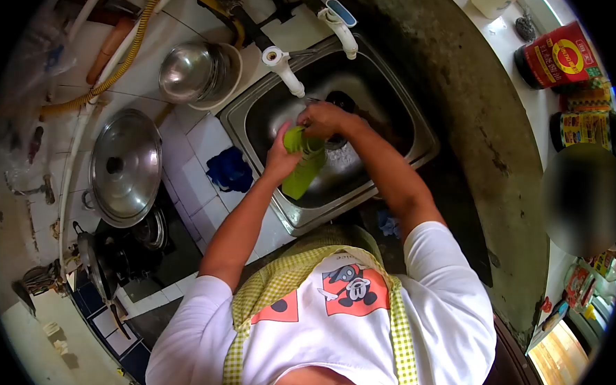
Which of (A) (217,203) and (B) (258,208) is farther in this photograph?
(A) (217,203)

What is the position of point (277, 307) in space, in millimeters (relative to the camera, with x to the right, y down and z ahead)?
(-34, 132, 217)

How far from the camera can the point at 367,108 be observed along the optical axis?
0.631m

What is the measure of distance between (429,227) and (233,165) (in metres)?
0.498

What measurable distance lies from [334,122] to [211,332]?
0.383 metres

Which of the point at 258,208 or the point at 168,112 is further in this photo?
the point at 168,112

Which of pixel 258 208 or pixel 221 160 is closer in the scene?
pixel 258 208

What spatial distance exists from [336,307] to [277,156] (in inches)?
12.42

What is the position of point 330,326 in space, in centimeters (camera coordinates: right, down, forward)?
(2.4, 14.0, 19.0)

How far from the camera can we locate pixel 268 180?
0.418m

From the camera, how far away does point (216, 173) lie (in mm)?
557

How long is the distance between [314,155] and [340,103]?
17.0cm

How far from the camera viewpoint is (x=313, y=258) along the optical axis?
272mm

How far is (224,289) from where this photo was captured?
0.882ft

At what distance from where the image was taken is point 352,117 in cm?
38.1

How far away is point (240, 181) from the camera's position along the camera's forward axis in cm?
55.4

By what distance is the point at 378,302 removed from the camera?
0.196 m

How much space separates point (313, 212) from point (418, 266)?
14.33 inches

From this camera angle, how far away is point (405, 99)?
47.8 centimetres

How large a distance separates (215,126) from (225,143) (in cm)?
6.9

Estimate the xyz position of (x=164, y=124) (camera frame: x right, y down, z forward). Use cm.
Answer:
(-50.3, -24.6, 59.9)
